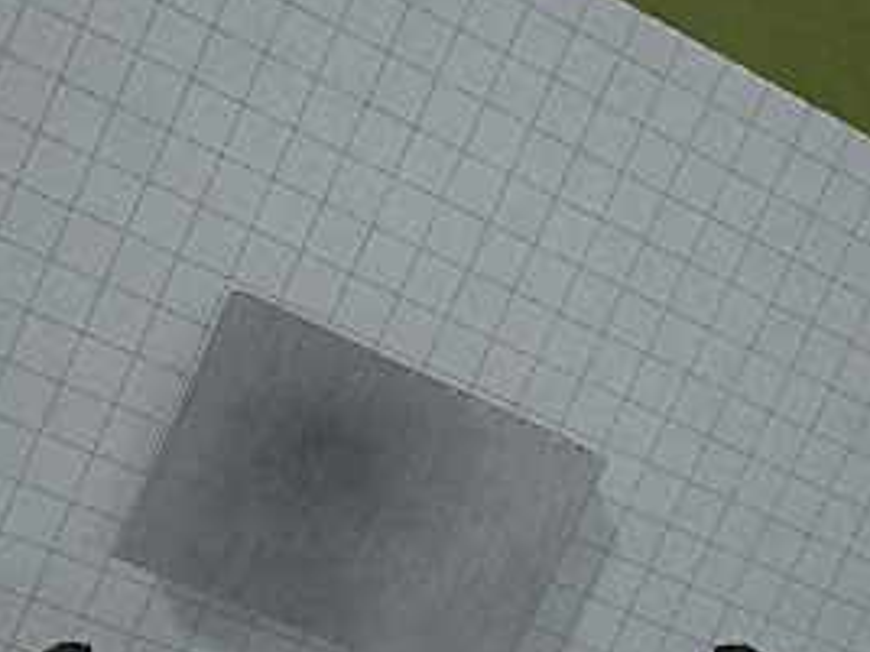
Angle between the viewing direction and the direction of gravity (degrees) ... 7
